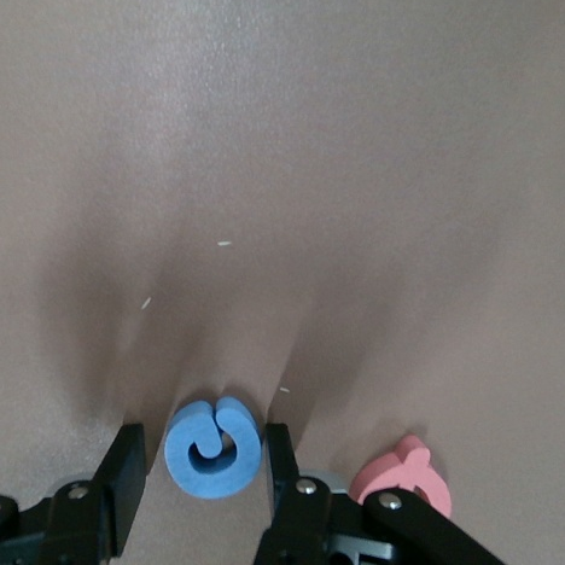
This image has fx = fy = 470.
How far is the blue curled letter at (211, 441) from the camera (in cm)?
15.0
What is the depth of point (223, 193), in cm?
14.6
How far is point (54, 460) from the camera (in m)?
0.157
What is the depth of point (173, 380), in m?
0.155
